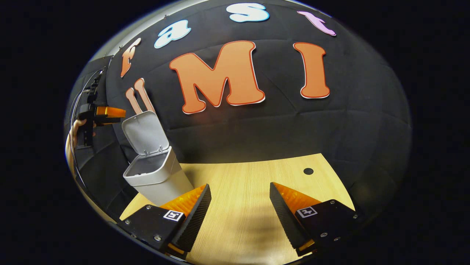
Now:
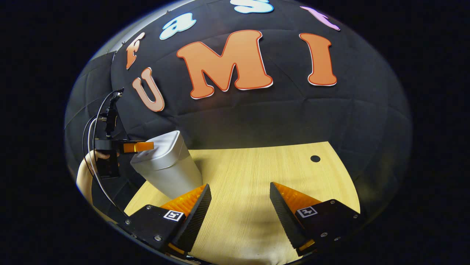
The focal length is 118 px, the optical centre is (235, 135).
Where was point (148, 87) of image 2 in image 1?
[140, 99]
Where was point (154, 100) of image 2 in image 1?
[146, 112]
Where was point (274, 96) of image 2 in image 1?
[266, 111]
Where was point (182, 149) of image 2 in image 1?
[174, 164]
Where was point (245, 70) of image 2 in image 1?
[237, 84]
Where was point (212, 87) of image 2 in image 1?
[204, 102]
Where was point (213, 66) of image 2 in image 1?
[205, 80]
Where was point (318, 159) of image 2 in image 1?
[311, 171]
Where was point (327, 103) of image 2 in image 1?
[320, 116]
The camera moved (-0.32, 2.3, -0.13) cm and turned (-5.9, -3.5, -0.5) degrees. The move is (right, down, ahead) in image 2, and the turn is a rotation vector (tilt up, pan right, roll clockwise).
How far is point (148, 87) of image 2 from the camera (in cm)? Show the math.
Same point in image 1: (140, 99)
Lens distortion: too large to triangulate
Estimated depth ≈ 49.0 cm
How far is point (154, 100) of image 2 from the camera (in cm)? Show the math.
Same point in image 1: (146, 112)
Lens distortion: too large to triangulate
Estimated depth ≈ 54.3 cm
